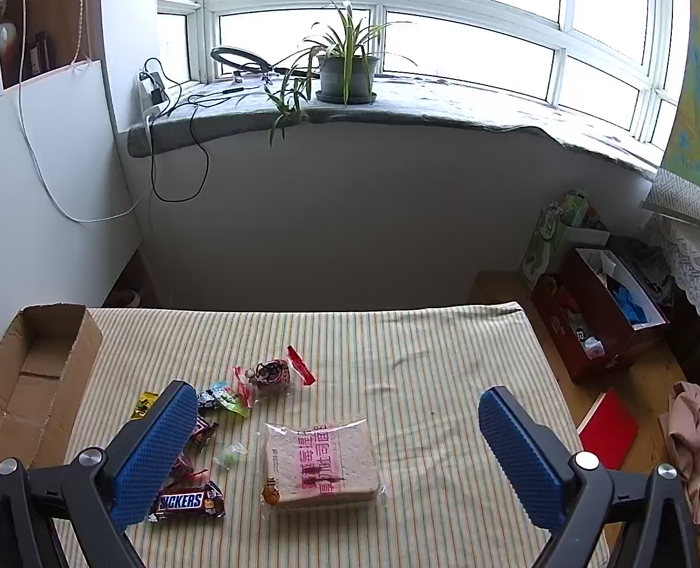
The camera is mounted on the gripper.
The estimated depth of the red box @ (604, 317) from the camera is sixty-two centimetres.
Comparing the point at (335, 180) and the potted plant @ (347, 71), the more distant object is the point at (335, 180).
From the lens, the table @ (416, 350) is about forty-two centimetres away.
The camera depth at the red book @ (609, 435) is fifty centimetres.
In camera coordinates, the point at (306, 188) has a depth of seventy-three centimetres.
In this image, the depth of the point at (295, 565) is roughly twenty-two centimetres.
From the lens, the point at (471, 561) is about twenty-two centimetres away.
Between the point at (256, 83) and the point at (476, 61), the object deeper in the scene is the point at (476, 61).
